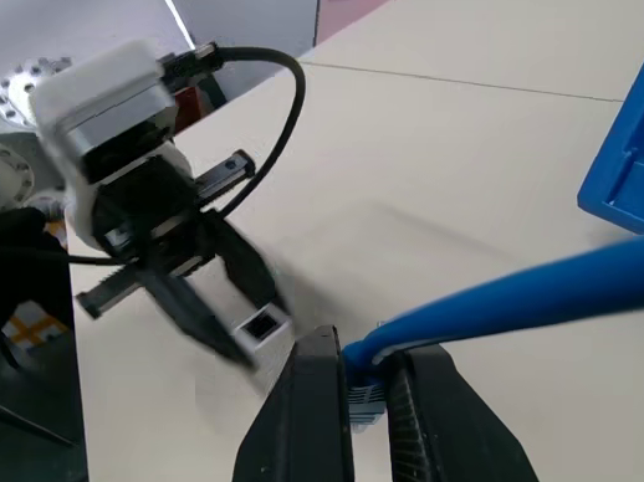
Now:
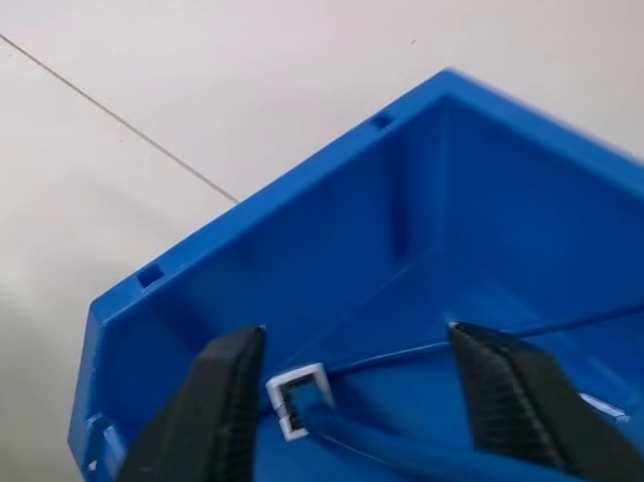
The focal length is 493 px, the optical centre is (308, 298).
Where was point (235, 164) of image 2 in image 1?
[602, 77]
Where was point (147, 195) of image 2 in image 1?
[519, 109]
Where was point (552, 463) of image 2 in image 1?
on the gripper
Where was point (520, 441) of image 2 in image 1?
on the gripper
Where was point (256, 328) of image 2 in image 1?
on the gripper
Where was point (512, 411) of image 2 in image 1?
on the gripper
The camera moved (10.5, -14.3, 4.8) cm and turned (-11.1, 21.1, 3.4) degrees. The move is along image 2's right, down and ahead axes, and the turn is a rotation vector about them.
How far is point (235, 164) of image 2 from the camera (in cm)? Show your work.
In image 1: (602, 77)
Lens distortion: small
Corrected for the turn = (602, 77) rotated by (11.1, -21.1, -3.4) degrees = (395, -22)
Disparity in y = -22 − 164 = -186 px
Pixels from centre = -22 − 298 = -320 px
Depth = (focal length × move down − pixels from centre × move ahead) ÷ disparity = (493 × (-14.3) − (-320) × 4.8) ÷ (-186) = (-7049.9 − (-1536)) ÷ (-186) = -5513.9 ÷ (-186) = 29.6 cm
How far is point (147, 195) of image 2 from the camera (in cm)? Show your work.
In image 1: (519, 109)
Lens distortion: small
Corrected for the turn = (519, 109) rotated by (11.1, -21.1, -3.4) degrees = (321, 3)
Disparity in y = 3 − 195 = -192 px
Pixels from centre = 3 − 298 = -295 px
Depth = (focal length × move down − pixels from centre × move ahead) ÷ disparity = (493 × (-14.3) − (-295) × 4.8) ÷ (-192) = (-7049.9 − (-1416)) ÷ (-192) = -5633.9 ÷ (-192) = 29.3 cm
